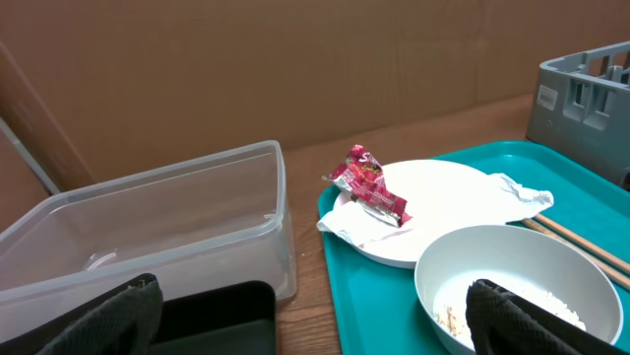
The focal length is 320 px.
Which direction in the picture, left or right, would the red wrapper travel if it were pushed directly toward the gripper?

left

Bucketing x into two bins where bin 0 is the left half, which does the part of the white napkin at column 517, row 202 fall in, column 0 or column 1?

column 1

